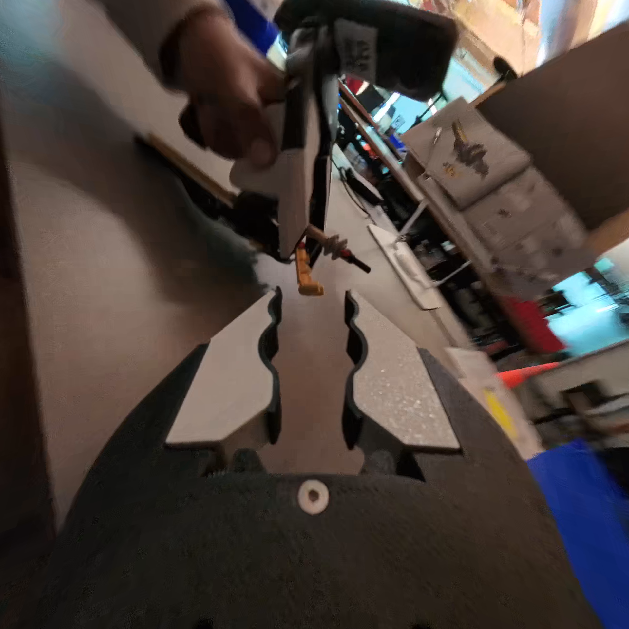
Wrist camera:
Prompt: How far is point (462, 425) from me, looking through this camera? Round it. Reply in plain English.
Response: Its depth is about 3 inches.

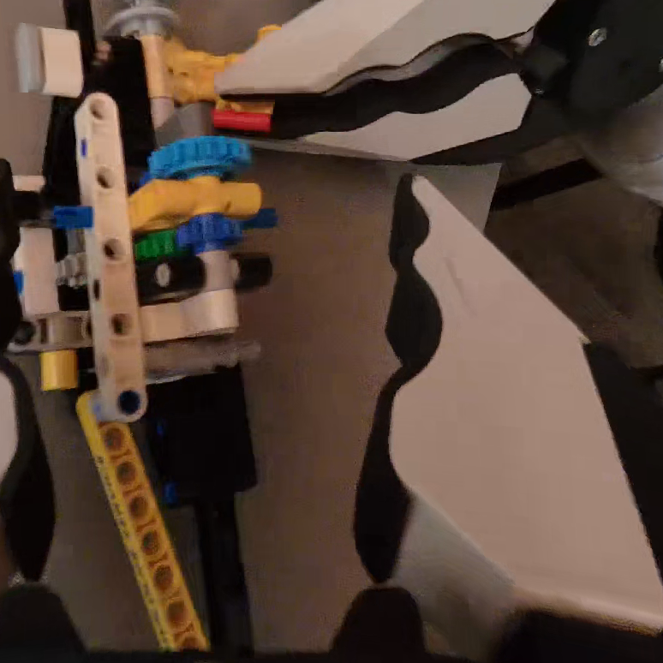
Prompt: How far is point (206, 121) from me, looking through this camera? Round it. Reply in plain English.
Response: Its depth is about 6 inches.

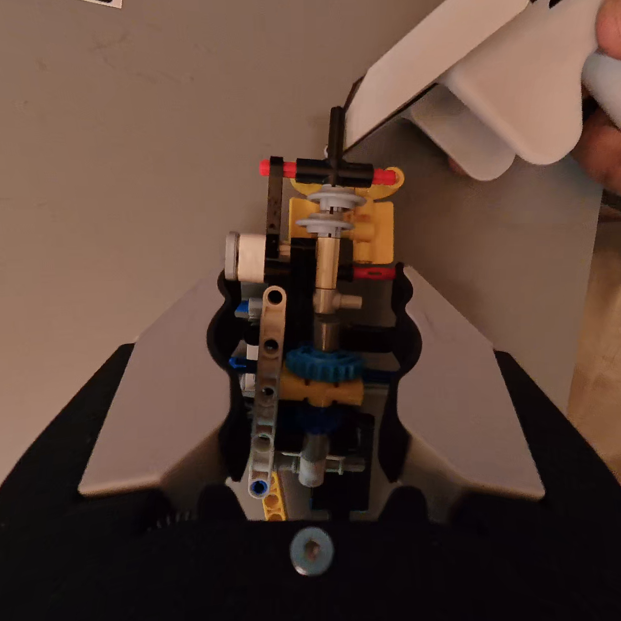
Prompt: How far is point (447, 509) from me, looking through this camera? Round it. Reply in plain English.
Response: Its depth is about 3 inches.

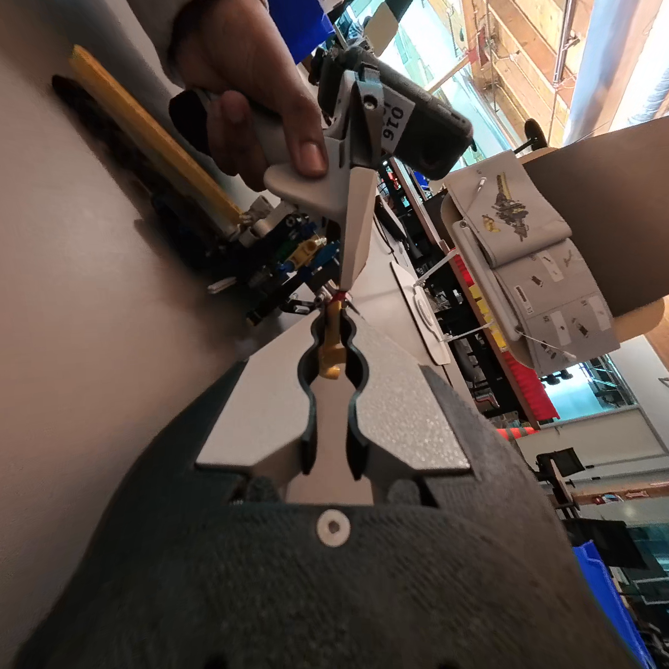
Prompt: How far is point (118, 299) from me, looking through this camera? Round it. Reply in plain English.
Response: Its depth is about 5 inches.

